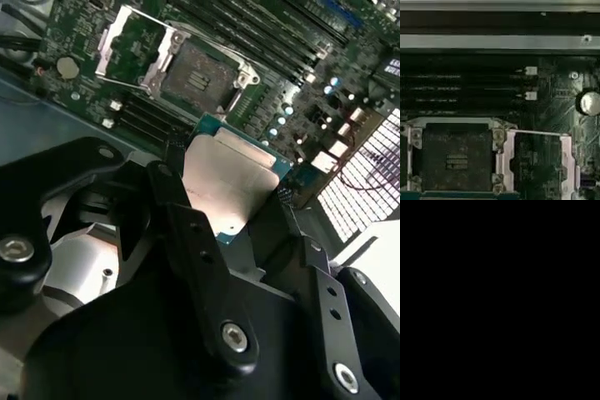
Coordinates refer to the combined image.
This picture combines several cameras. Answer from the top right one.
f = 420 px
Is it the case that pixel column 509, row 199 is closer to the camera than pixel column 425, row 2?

Yes.

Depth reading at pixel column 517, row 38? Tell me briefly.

That's 206 mm.

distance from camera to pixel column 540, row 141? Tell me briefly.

Around 362 mm.

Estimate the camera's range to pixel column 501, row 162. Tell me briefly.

Estimated at 350 mm.

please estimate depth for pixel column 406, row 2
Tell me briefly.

Close to 364 mm.

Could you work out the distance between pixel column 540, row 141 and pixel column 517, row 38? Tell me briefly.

171 mm

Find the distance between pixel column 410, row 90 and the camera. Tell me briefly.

Looks like 344 mm.

